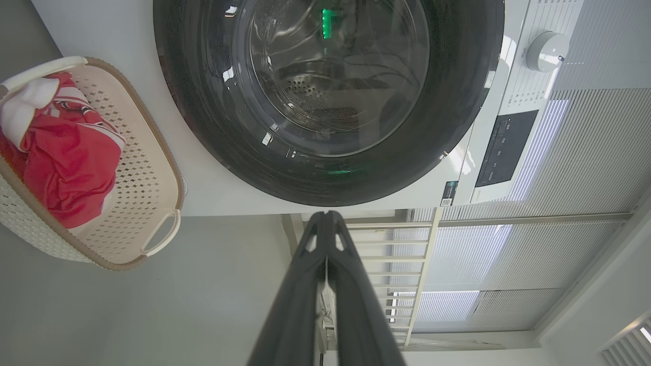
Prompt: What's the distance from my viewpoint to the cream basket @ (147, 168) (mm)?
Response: Approx. 503 mm

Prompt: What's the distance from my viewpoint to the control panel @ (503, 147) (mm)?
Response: Approx. 475 mm

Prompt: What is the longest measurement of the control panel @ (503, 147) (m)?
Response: Approx. 0.152 m

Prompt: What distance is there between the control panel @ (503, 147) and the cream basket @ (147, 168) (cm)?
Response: Approx. 71.6 cm

